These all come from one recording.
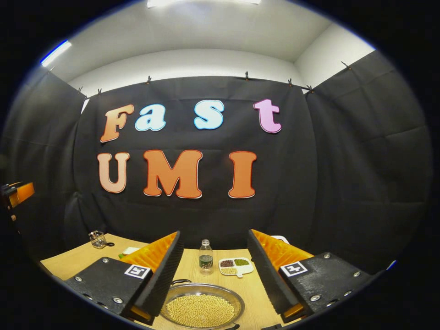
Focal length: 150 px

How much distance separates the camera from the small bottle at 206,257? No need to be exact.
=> 46 cm
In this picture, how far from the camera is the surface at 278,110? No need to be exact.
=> 92 cm
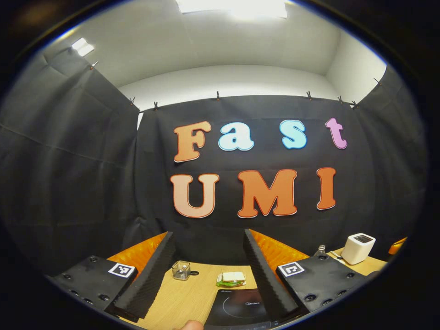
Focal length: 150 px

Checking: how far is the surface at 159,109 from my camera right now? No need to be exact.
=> 104 cm
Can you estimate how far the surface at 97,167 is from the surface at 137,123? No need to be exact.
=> 58 cm
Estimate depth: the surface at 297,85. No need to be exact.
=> 145 cm
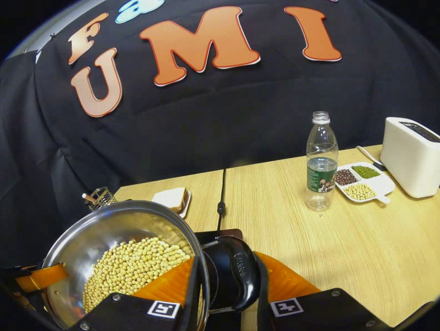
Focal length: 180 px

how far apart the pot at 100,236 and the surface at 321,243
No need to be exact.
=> 38 cm
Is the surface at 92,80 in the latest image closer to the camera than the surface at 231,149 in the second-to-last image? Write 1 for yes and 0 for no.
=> 1
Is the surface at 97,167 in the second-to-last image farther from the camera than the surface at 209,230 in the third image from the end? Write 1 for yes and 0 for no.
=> 0
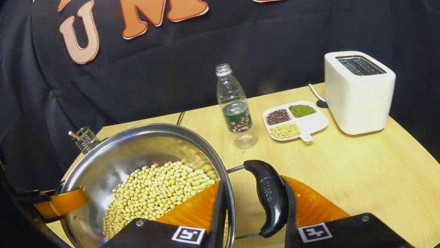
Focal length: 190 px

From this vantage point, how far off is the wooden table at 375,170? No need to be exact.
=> 25 cm
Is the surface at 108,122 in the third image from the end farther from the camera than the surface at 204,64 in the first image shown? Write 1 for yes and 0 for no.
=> 0
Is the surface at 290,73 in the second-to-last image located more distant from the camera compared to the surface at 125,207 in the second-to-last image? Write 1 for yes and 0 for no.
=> 1
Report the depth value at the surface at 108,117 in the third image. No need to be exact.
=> 58 cm
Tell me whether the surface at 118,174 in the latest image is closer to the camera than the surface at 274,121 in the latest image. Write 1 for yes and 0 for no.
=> 1
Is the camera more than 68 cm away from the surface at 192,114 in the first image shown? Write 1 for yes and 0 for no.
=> 1
